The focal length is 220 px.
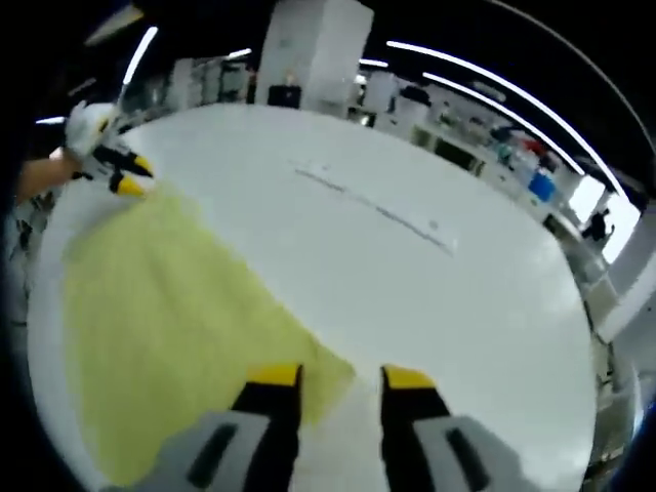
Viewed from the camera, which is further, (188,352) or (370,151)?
(370,151)

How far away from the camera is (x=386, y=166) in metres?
0.423

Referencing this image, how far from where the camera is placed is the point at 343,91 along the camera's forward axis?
1806 mm

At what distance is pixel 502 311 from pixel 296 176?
1.129 ft

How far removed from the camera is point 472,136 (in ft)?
7.733

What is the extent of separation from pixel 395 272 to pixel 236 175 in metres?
0.271

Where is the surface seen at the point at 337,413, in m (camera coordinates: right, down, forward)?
(0.000, 0.092, 0.113)

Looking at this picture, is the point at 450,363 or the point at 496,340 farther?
the point at 496,340

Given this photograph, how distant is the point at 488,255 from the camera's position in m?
0.271

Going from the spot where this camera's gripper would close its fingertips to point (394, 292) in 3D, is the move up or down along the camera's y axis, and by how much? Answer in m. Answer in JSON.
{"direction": "up", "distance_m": 0.032}

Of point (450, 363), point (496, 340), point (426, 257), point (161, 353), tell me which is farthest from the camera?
point (426, 257)

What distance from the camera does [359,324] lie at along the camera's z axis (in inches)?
6.34

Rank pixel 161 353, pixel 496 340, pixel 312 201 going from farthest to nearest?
pixel 312 201 > pixel 496 340 > pixel 161 353

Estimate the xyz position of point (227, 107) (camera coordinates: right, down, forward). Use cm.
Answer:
(-66.8, -97.0, 90.9)

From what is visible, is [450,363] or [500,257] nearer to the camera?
[450,363]

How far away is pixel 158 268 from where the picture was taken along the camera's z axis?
5.84 inches

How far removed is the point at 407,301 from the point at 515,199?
2134mm

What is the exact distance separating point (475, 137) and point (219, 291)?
143.66 inches

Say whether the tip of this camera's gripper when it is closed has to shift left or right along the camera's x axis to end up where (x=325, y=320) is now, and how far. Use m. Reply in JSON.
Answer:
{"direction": "left", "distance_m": 0.020}

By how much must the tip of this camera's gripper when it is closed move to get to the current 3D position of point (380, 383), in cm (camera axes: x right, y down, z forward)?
(1.9, 2.5, 0.3)

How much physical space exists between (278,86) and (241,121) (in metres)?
1.971

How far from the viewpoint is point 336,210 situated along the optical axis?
26.2 centimetres

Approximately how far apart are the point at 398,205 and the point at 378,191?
43mm

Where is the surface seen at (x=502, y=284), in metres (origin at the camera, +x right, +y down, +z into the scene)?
(0.227, 0.024, 0.232)

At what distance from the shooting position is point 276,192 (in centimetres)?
26.9

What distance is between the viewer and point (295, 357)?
13.1cm

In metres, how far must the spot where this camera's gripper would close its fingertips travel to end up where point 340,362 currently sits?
0.014
